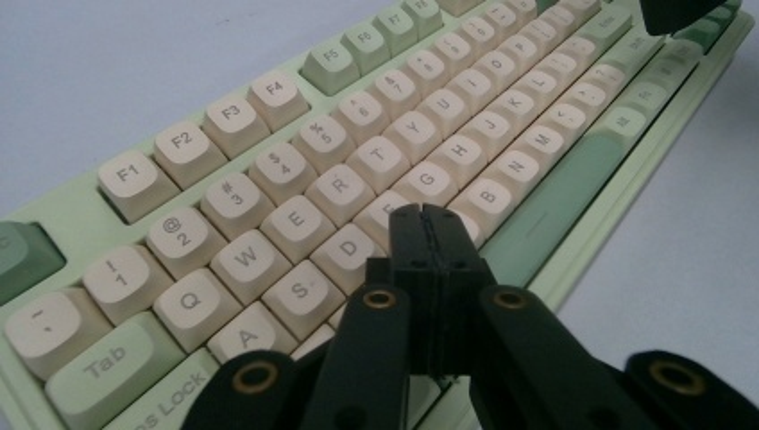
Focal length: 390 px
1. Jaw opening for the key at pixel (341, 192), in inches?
about 0.7 inches
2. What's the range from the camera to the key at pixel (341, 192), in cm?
about 13.0 centimetres
